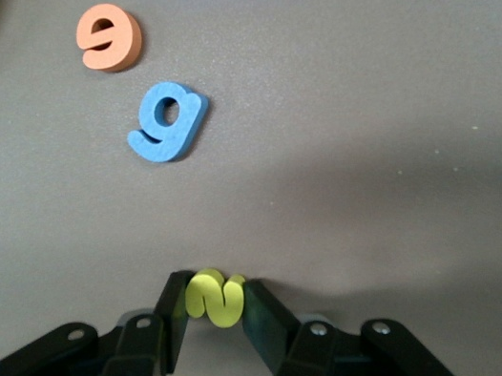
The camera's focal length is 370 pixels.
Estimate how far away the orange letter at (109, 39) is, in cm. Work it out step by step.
True span: about 2.7 cm
Opposite edges: (109, 4), (109, 71)
Span in pixels = 71 - 4 = 67 px
Distance = focal length * true span / span in pixels = 370 * 2.7 / 67 = 14.9 cm
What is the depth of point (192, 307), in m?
0.151
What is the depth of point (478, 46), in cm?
13.0
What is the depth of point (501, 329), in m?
0.135
